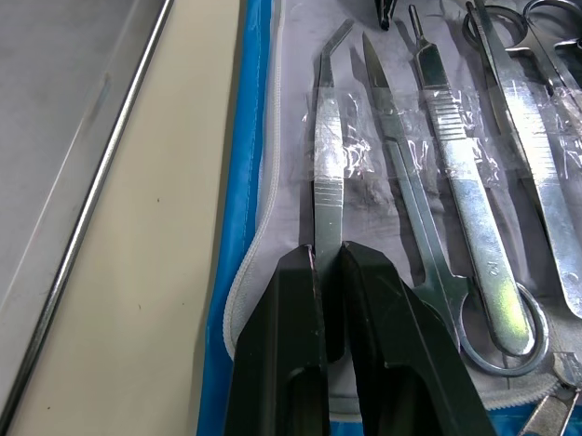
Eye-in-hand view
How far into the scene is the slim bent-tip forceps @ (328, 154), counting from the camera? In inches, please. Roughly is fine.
~4 inches
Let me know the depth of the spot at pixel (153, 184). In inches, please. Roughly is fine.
~5 inches
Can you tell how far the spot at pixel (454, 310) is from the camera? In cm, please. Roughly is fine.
~9 centimeters
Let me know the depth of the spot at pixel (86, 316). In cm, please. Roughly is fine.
~11 centimeters
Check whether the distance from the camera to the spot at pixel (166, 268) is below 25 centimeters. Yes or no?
Yes
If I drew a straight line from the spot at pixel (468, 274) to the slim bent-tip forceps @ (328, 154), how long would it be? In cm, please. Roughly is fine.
~5 centimeters
